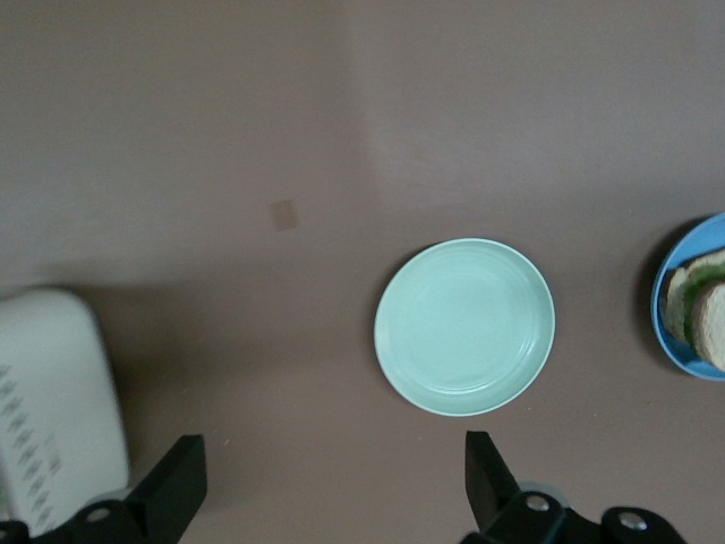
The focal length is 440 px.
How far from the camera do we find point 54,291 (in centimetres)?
43.2

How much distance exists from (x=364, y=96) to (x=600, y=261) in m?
0.322

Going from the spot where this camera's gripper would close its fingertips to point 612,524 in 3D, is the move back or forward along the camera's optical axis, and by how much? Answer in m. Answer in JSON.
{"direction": "back", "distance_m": 0.069}

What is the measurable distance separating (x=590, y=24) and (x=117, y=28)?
1.572 feet

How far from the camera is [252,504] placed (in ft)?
1.683

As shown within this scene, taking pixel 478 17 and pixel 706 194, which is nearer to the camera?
pixel 478 17

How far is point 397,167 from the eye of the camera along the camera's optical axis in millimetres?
464

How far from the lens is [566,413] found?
0.528 metres

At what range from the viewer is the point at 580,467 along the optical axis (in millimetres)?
542

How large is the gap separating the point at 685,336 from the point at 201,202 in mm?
558

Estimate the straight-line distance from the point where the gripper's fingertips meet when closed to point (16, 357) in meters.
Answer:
0.310

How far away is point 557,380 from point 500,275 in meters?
0.152

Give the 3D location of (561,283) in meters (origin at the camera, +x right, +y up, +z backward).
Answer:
(0.223, -0.008, -0.500)

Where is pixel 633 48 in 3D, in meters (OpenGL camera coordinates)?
(0.286, 0.244, -0.464)

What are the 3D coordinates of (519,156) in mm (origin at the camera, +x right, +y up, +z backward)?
(166, 130, -473)

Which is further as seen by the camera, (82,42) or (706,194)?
(706,194)

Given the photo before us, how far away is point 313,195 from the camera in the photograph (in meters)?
0.461

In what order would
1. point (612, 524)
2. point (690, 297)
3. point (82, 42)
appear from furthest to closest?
point (690, 297) > point (82, 42) > point (612, 524)

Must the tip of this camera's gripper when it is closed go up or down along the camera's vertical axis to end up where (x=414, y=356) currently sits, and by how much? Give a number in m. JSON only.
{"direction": "down", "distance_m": 0.026}

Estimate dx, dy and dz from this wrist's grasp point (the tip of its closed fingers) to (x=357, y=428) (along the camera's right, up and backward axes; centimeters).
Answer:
(0.0, -11.4, -34.4)

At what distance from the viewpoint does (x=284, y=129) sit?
1.472 ft

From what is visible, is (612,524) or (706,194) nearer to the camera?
(612,524)

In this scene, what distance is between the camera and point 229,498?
50.9 cm

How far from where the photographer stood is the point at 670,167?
19.23 inches

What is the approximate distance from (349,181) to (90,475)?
0.371 meters

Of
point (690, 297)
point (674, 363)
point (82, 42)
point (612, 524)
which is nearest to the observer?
point (612, 524)

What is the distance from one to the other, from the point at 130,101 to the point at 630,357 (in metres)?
0.621
